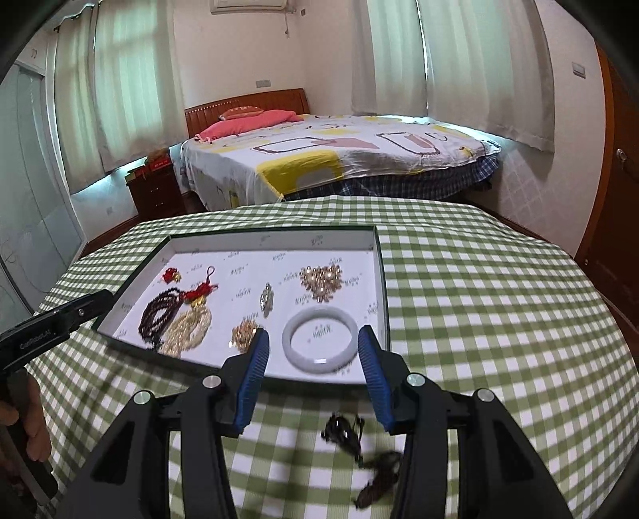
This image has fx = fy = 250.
What's the depth to point (271, 379)? Answer: About 0.5 feet
What's the distance to the bed at (340, 160) from the camera position? Answer: About 1.9 feet
Along the viewing direction, how far away is point (133, 162)? Answer: About 5.6 feet
Need the farther of point (298, 94) and point (118, 197) from the camera. Answer: Point (298, 94)
Judging from the image, how far is the bed at (340, 160) from point (411, 129)? Answer: About 2.5 feet
Going by depth from the camera, is point (162, 213) the nearer one relative to point (411, 129)? Answer: No
What is the Euclidean distance between point (271, 379) and point (264, 92)? Answer: About 9.4 feet
Camera-to-point (264, 92) range? Answer: About 6.9 feet
